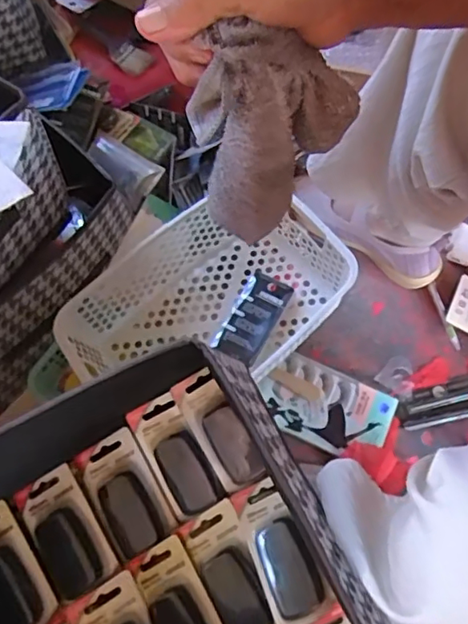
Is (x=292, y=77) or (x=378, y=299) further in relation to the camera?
(x=378, y=299)

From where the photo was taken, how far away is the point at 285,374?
0.705m

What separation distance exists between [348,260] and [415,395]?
218 millimetres

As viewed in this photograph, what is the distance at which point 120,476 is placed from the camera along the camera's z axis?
1.660ft

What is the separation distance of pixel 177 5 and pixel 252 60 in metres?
0.042

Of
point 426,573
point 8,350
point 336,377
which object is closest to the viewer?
point 426,573

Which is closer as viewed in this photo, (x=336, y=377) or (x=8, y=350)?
(x=8, y=350)

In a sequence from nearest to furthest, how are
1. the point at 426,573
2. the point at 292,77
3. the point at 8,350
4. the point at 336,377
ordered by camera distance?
the point at 426,573, the point at 292,77, the point at 8,350, the point at 336,377

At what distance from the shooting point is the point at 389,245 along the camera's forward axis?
2.221 ft

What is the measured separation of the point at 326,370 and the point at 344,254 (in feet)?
0.585

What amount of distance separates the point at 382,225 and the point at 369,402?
0.218 meters

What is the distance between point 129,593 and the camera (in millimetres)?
496

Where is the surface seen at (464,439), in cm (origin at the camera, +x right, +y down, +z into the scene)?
(28.5, 15.1, 67.7)

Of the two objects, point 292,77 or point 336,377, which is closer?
point 292,77

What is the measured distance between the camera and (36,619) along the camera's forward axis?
1.639 ft

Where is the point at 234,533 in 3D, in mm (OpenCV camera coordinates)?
(4, 177, 485)

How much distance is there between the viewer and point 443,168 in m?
0.406

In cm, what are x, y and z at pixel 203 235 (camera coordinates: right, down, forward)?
(-3.5, -9.8, 68.1)

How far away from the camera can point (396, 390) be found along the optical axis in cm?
69.6

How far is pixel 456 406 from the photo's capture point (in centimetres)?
68.7

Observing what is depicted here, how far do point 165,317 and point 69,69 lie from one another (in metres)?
0.343

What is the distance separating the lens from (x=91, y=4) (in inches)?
32.83

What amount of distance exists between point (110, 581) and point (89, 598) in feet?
0.063
